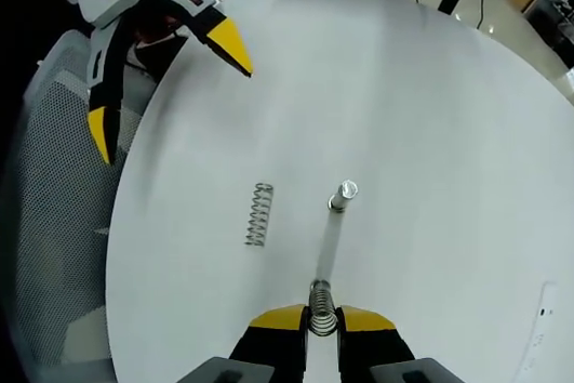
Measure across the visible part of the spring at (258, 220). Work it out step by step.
True size: about 5.3 cm
Edge pixels: (254, 245), (265, 184)
Apparent size = sqrt((265 - 254)^2 + (245 - 184)^2) = 62 px
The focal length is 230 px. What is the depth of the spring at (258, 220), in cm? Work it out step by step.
Depth = focal length * true size / apparent size = 230 * 5.3 / 62 = 19.7 cm
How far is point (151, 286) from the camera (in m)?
0.18
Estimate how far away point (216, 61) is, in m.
0.22
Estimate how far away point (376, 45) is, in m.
0.23
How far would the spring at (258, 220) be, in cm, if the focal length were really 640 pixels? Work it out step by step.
Depth = focal length * true size / apparent size = 640 * 5.3 / 62 = 54.7 cm
